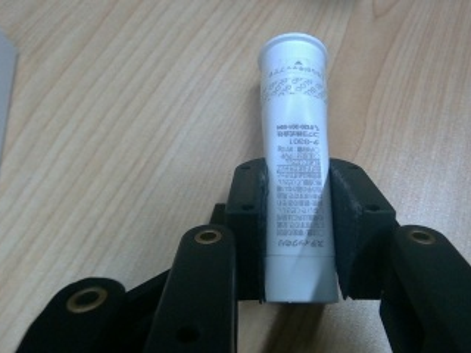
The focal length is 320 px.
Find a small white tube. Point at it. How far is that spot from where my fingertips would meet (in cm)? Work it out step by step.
Where the fingertips would meet: pixel (295, 195), depth ~ 11.2 cm
Small white tube: pixel (296, 161), depth ~ 9.0 cm
Forward = object depth - fingertip depth = 9.0 - 11.2 = -2.2 cm
Right of the fingertips ~ -0.2 cm
Down from the fingertips ~ -1.1 cm
Total distance = sqrt(forward**2 + right**2 + down**2) = sqrt((-2.2)**2 + (-0.2)**2 + (-1.1)**2) = 2.5 cm
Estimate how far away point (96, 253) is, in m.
0.105
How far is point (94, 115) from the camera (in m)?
0.128
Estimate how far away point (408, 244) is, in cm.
6.7
